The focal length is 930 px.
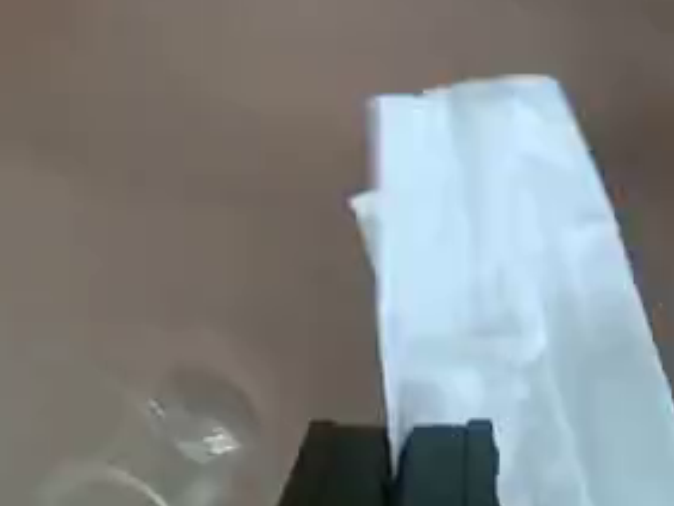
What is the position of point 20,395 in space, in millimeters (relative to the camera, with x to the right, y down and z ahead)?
(-195, 87, 615)

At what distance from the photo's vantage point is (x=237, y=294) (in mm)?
526

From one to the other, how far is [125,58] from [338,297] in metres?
0.167

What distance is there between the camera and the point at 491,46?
0.419 m

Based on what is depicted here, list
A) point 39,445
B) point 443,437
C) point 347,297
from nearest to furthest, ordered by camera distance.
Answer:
point 443,437 → point 347,297 → point 39,445

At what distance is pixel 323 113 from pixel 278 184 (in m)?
0.049

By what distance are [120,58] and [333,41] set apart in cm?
11.8

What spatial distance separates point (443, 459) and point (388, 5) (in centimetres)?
32.7

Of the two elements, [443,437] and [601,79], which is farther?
[601,79]

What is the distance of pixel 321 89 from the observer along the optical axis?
1.500ft

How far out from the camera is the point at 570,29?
15.87 inches

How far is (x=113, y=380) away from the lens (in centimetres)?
58.3

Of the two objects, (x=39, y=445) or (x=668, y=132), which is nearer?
(x=668, y=132)

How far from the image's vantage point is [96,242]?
543mm

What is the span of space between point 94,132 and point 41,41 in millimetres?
54

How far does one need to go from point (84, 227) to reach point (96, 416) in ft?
0.422

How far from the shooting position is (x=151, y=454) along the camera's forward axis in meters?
0.599

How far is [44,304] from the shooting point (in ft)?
1.891

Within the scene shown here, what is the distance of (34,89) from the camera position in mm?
514

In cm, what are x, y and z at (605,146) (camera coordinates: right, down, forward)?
(12.6, -5.0, 42.0)

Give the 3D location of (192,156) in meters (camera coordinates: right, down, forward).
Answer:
(-0.075, -0.052, 0.498)

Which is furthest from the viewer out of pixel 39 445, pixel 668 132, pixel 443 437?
pixel 39 445
